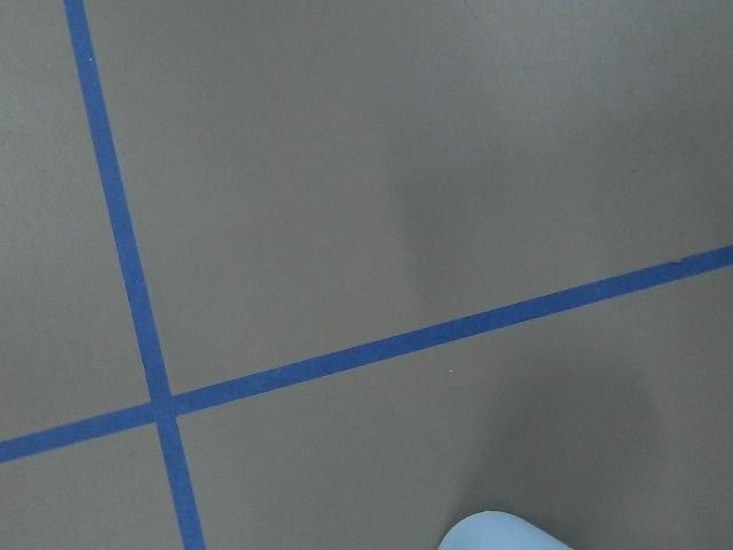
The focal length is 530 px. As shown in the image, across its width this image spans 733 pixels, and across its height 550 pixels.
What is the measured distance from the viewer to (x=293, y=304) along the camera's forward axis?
0.878 feet

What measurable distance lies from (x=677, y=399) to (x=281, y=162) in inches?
9.25

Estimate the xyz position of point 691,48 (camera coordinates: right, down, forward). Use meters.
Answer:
(0.176, -0.124, 0.286)

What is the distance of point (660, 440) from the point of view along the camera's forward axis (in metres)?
0.266

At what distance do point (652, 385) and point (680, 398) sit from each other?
1.6 centimetres

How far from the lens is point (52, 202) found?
0.883 feet

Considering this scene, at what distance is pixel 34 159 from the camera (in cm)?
27.1

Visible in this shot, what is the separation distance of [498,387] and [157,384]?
0.556ft

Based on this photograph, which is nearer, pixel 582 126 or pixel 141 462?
pixel 141 462

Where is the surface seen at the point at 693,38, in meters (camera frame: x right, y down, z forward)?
(0.178, -0.130, 0.287)

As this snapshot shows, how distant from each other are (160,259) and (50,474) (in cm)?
11.6

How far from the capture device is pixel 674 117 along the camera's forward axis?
0.282m

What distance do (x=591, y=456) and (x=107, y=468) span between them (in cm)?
23.8

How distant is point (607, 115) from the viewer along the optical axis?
0.281 m

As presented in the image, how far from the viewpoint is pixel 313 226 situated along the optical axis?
272 mm

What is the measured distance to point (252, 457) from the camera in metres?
0.260

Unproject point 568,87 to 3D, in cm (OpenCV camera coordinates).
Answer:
(10.7, -10.1, 28.2)

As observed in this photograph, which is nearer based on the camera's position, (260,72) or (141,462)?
(141,462)

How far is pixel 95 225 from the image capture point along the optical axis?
0.882ft

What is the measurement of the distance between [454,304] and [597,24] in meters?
0.171
